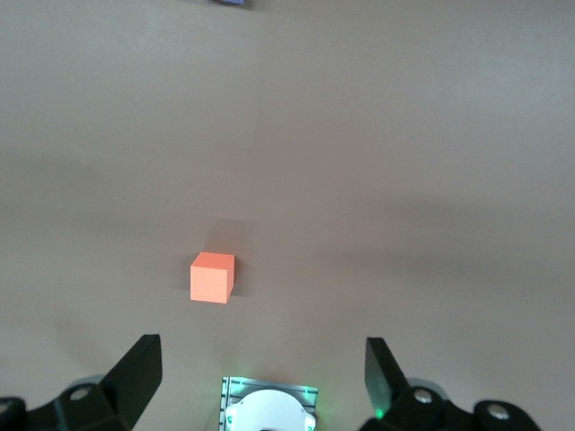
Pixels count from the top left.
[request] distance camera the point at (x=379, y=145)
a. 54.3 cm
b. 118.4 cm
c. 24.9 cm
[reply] a
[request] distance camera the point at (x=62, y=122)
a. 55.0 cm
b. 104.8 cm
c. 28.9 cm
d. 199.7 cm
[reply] a
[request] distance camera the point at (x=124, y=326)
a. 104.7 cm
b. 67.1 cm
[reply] b
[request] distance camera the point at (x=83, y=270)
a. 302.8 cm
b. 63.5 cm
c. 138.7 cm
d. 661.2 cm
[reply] b
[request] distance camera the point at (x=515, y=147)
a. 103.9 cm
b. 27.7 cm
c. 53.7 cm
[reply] c
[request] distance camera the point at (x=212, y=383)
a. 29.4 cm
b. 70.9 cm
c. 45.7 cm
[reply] b
